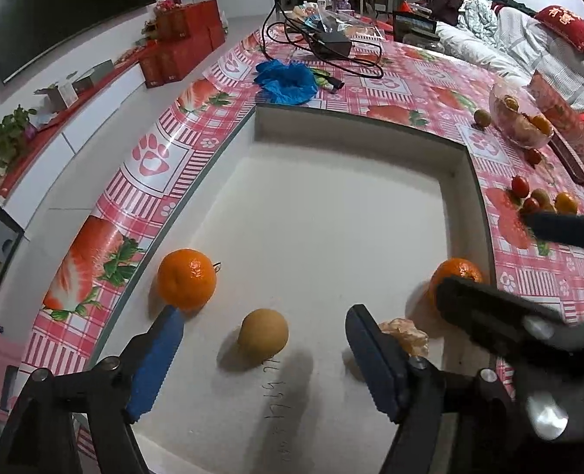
Depth comparison between the point at <202, 355> and the point at <179, 44>: which is farther? -> The point at <179, 44>.
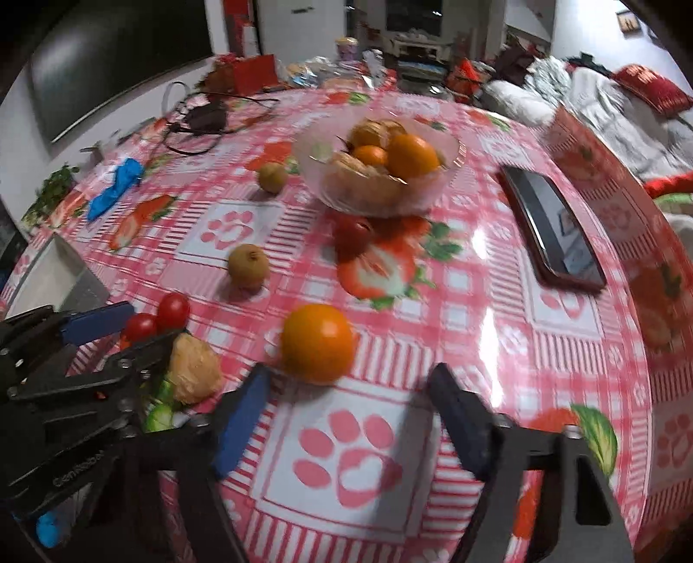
Depth comparison between the point at <297, 522> and the point at <205, 475>: which is farther? -> The point at <297, 522>.
